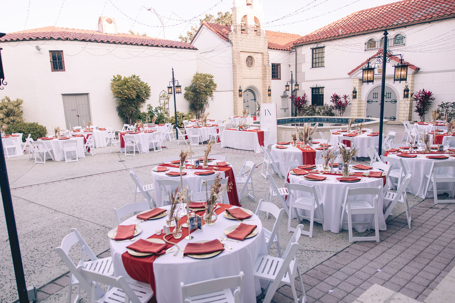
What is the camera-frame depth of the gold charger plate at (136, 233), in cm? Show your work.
Opposite edges: (107, 234), (141, 231)
Real size parallel to the image plane ≈ 38.0 cm
Size in the image = √((141 − 107)² + (234 − 231)²) = 34 px
Focal length ≈ 310 px
Distance from the camera = focal length × real size ÷ size in the image = 310 × 38.0 ÷ 34 = 346.5 cm
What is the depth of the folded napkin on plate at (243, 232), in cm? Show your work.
Opposite edges: (226, 236), (256, 225)
Real size parallel to the image plane ≈ 33.9 cm
Size in the image = √((256 − 226)² + (236 − 225)²) = 32 px
Distance from the camera = focal length × real size ÷ size in the image = 310 × 33.9 ÷ 32 = 328.4 cm
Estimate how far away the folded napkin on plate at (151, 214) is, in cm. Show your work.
Opposite edges: (138, 218), (165, 209)
Real size parallel to the image plane ≈ 35.6 cm
Size in the image = √((165 − 138)² + (218 − 209)²) = 28 px
Distance from the camera = focal length × real size ÷ size in the image = 310 × 35.6 ÷ 28 = 394.1 cm
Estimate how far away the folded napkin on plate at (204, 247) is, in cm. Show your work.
Opposite edges: (183, 250), (223, 245)
Real size parallel to the image plane ≈ 38.2 cm
Size in the image = √((223 − 183)² + (250 − 245)²) = 40 px
Distance from the camera = focal length × real size ÷ size in the image = 310 × 38.2 ÷ 40 = 296.1 cm
